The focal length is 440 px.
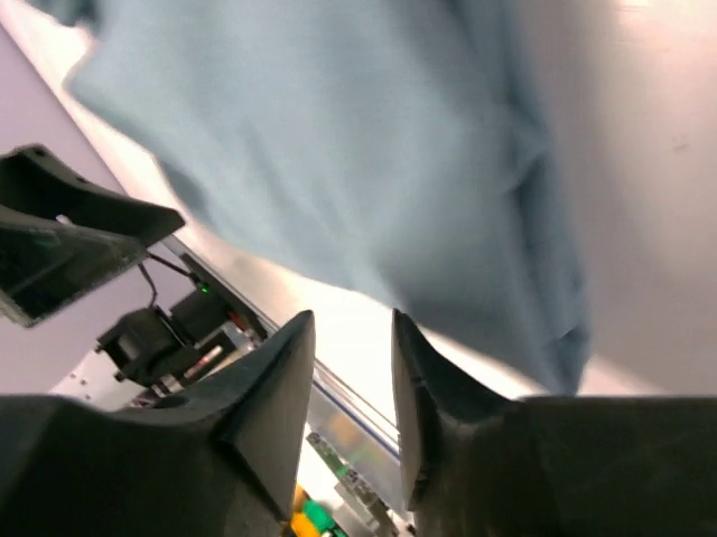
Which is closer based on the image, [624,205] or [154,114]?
[624,205]

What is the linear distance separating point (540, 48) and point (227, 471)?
0.091 m

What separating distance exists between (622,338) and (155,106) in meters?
0.184

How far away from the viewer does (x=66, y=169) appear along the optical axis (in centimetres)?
31.4

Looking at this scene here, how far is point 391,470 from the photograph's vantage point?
1.669 ft

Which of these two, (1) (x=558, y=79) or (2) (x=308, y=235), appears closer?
(1) (x=558, y=79)

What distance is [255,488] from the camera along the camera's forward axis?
8.5 cm

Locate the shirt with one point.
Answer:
(371, 145)

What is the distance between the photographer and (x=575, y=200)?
0.315 feet

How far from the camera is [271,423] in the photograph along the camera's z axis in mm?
97

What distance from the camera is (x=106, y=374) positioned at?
504 millimetres

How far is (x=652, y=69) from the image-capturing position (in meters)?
0.069

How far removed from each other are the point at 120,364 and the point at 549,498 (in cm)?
57.2

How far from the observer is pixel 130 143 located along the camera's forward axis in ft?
1.393

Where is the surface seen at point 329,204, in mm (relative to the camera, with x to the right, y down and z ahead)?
(-12, -20, 139)

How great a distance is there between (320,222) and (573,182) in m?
0.087

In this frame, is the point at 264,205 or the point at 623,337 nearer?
the point at 623,337

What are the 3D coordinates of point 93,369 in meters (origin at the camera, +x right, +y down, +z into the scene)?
(-0.319, 0.120, 0.507)
